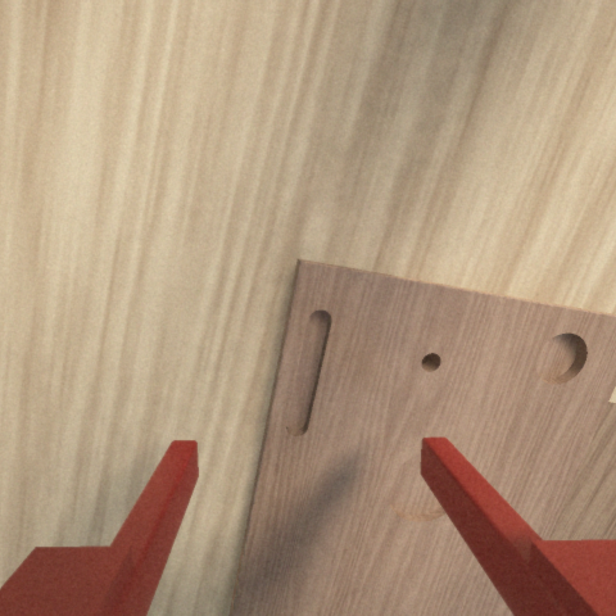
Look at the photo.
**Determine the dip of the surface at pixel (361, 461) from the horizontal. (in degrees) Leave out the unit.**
0

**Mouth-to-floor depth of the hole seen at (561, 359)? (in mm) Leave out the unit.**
5

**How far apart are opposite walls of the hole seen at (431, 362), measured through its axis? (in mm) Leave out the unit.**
9

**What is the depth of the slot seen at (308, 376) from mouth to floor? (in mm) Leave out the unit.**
5

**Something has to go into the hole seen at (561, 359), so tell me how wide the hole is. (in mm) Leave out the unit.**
25

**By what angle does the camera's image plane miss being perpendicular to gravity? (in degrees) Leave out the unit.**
18

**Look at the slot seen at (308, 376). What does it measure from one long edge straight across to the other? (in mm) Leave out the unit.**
10

